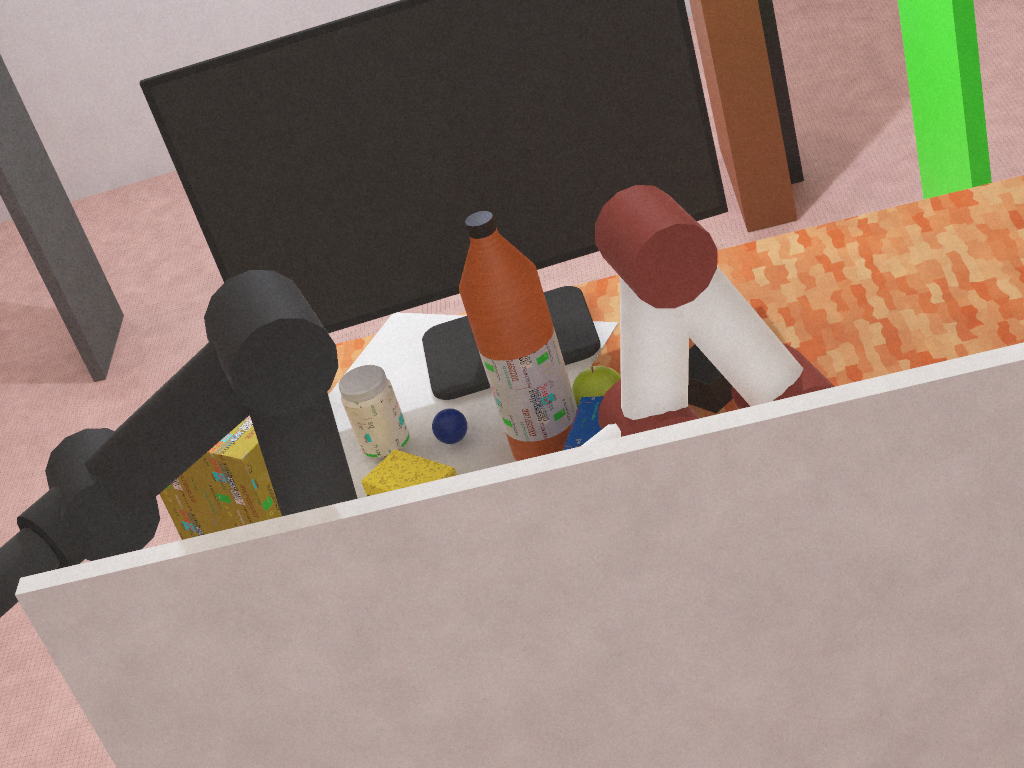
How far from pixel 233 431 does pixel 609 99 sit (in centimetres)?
60.5

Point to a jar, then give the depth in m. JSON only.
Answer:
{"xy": [373, 411], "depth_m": 1.918}

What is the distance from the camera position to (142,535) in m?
1.453

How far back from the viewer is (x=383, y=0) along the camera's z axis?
4.766m

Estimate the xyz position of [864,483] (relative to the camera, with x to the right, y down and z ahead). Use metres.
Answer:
(0.267, 0.075, 1.233)

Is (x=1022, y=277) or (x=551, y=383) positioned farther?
(x=1022, y=277)

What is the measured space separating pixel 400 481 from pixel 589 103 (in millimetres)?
497

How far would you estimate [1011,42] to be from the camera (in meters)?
4.267

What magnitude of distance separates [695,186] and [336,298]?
464 millimetres

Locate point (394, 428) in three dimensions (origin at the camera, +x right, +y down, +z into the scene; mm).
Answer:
(-140, 53, 1943)

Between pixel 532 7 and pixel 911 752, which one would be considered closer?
pixel 911 752

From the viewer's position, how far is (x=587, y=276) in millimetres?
3873

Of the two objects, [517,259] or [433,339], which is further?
[433,339]

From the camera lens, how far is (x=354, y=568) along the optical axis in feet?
4.128

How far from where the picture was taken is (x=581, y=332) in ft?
6.737

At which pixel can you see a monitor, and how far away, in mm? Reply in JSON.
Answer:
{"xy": [434, 143], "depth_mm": 1919}

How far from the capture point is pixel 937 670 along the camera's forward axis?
4.429ft

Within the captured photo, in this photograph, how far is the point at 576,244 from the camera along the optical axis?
2.021m

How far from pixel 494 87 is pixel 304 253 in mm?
308
